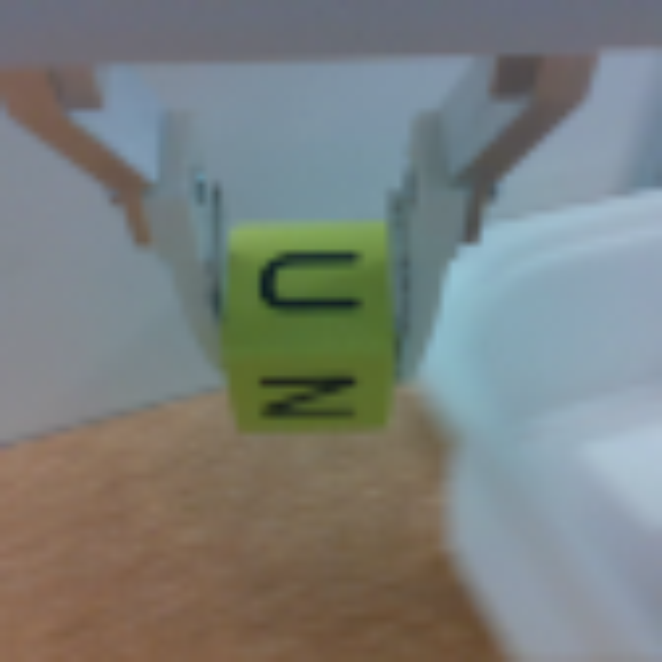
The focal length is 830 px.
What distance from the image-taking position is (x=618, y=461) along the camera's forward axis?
367mm

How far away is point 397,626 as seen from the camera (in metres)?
0.306

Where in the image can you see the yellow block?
(303, 334)

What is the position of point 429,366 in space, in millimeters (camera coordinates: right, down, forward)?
(30, 11, 275)

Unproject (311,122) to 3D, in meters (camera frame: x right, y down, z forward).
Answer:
(-0.011, -0.086, 0.339)

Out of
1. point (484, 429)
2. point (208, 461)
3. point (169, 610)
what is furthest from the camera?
point (208, 461)

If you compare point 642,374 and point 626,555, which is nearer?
point 626,555

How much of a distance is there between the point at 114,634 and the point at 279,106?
0.686 feet

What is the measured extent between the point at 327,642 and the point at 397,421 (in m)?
0.114

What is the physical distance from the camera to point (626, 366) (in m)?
0.392

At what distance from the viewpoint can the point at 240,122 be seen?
0.328 m

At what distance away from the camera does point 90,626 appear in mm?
304

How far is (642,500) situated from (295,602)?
0.151 metres

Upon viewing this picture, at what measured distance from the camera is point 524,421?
38.0cm

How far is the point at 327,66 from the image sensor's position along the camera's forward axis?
0.329m

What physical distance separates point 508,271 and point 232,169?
0.120 metres

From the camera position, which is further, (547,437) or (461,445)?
(547,437)

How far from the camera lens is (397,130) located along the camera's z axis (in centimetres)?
35.9
